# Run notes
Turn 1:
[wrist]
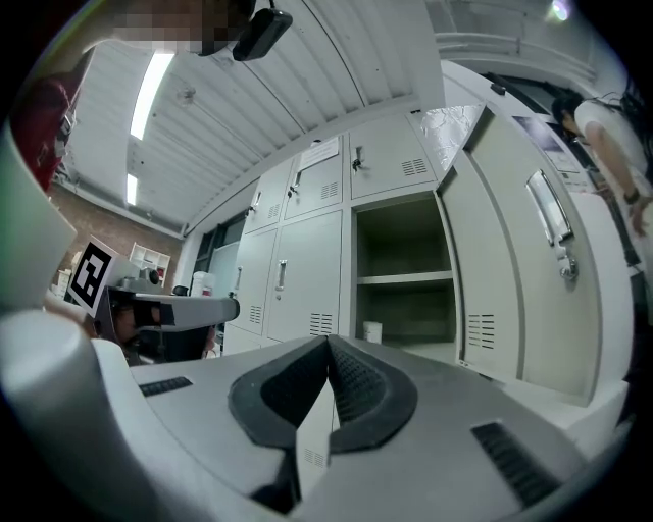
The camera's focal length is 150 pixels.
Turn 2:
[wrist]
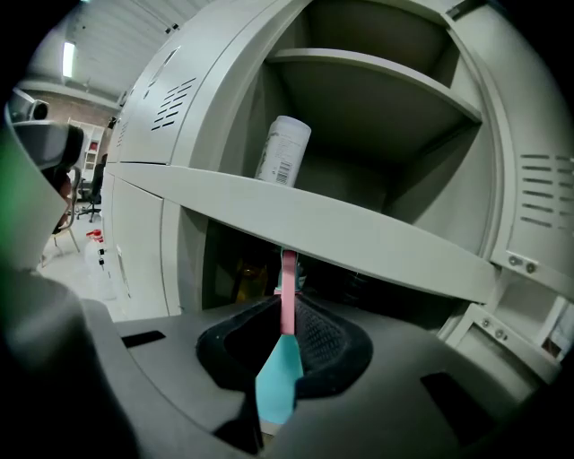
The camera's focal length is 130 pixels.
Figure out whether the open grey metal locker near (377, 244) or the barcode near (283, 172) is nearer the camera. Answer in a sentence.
The nearer one is the open grey metal locker.
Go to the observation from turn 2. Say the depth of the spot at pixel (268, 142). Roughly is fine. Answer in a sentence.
That's 0.13 m.
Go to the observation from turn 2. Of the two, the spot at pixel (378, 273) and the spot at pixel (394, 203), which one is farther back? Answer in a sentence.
It's the spot at pixel (394, 203).
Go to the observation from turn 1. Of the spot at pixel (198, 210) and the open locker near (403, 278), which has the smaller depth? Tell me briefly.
Should be the open locker near (403, 278).
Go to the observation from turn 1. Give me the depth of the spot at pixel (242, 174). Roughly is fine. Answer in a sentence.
The camera is 2.28 m from the spot at pixel (242, 174).
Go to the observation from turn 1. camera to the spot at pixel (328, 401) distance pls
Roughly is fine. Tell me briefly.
Estimated at 0.32 m.
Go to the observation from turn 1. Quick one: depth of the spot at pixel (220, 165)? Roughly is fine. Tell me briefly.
2.01 m or so.
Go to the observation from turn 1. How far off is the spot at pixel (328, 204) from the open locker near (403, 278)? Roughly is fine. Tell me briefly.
Straight line: 0.34 m.
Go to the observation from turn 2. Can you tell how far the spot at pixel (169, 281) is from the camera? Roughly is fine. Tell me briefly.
Approximately 0.11 m.
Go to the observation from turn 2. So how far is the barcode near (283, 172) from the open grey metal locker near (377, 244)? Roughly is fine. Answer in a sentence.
It comes to 0.11 m.
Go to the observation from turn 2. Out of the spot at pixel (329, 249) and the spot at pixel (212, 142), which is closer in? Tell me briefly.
Going with the spot at pixel (329, 249).
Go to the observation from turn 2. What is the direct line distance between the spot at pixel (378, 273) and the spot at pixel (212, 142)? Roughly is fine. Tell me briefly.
Close to 0.15 m.
